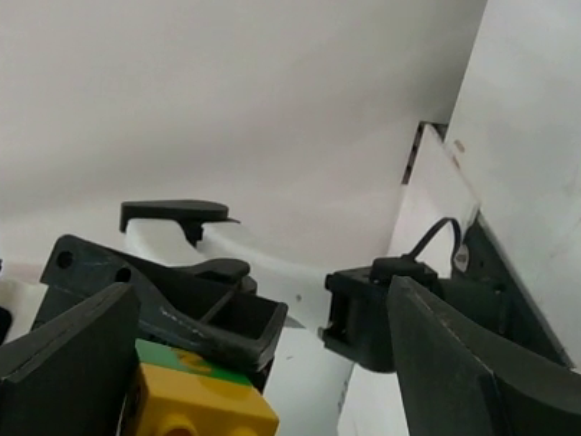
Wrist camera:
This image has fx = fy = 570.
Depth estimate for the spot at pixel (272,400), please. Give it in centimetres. It's roughly 105.6 cm from the lens.
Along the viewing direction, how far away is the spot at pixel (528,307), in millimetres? Maybe 449 mm.
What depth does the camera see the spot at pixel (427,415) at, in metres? It's 0.110 m away.
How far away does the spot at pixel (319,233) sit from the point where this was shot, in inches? Around 32.3 in.
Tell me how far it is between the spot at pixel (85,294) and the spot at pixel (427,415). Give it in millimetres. Roughly 158 mm.
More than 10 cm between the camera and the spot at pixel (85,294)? Yes
